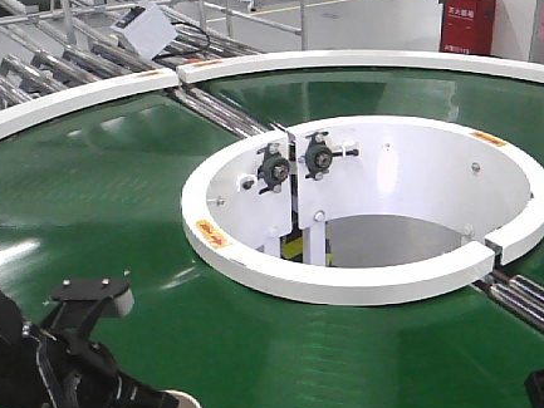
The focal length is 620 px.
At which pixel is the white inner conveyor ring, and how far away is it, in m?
(348, 210), 1.402 m
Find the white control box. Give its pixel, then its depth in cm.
(146, 32), 202.3 cm
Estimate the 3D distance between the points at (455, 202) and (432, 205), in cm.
6.1
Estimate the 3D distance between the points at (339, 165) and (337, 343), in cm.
63.6
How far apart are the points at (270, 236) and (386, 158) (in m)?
0.304
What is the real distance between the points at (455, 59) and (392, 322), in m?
1.118
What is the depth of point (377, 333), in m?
0.778
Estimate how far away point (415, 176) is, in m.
1.356
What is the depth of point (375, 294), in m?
0.808
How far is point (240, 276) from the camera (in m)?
0.856
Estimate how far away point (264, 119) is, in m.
1.451
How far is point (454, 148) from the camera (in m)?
1.279
